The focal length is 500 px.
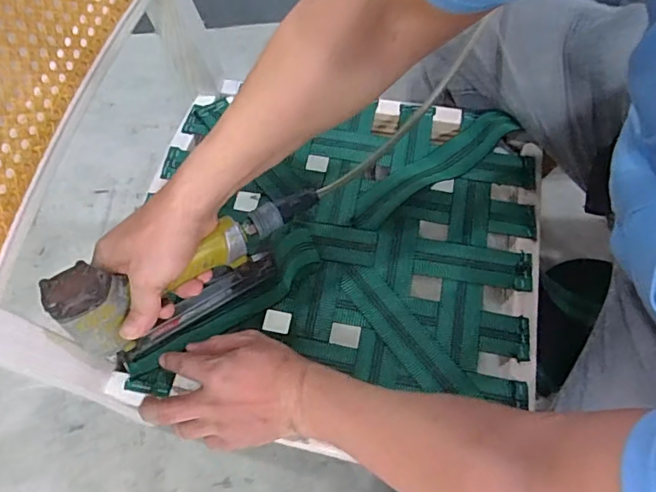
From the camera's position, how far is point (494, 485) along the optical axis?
29.5 cm

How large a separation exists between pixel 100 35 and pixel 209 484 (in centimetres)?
72.1

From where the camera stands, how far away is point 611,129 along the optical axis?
1.724ft

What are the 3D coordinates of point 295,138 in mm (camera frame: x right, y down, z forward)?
(-27, -88, 413)

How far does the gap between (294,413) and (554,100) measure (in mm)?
444

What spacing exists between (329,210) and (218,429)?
0.888 ft

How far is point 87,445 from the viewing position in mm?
876

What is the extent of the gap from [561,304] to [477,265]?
44.8cm

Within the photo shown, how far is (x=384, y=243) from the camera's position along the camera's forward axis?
579 mm

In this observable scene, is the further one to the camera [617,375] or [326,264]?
[326,264]

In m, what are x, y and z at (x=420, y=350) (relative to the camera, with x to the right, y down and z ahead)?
(0.098, 0.110, 0.529)

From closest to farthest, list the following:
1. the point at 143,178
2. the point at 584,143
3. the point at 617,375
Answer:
the point at 617,375 → the point at 584,143 → the point at 143,178

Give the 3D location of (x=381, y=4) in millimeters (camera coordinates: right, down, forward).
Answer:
(38, -174, 365)

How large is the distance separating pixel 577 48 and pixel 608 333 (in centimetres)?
30.6

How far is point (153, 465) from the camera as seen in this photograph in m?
0.863

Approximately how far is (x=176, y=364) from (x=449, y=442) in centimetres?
28.0

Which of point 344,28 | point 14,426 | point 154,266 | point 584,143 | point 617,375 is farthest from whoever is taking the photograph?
point 14,426

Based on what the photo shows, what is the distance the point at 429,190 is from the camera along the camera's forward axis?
603mm

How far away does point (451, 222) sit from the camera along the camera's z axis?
59.2 cm

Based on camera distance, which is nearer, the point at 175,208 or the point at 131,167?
the point at 175,208

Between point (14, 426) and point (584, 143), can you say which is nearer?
point (584, 143)

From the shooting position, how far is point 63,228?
1.050 m

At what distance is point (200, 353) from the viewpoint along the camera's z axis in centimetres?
48.5
